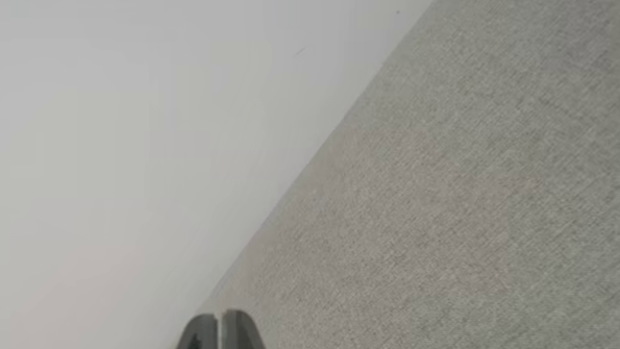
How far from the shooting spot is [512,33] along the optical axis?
0.284 metres

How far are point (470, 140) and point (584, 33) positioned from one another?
6.1 centimetres

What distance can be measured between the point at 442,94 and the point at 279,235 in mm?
155

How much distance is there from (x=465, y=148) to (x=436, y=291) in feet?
0.244

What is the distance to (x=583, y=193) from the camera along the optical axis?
0.661 ft

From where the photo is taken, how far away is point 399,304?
0.245 m

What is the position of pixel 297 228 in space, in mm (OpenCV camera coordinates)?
(-9, 39, 373)

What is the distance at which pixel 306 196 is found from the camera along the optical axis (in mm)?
389

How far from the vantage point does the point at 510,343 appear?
192mm

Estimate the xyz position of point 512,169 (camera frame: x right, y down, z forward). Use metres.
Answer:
(0.083, -0.001, 0.235)

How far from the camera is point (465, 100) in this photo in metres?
0.289

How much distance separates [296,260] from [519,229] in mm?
167

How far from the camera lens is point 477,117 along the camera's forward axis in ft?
0.894

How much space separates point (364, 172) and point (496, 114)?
0.095 metres

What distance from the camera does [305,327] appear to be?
29.7 cm

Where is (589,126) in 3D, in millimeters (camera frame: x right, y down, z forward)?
(102, -17, 214)

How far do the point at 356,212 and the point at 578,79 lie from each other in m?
0.132

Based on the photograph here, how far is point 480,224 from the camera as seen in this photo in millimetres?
231
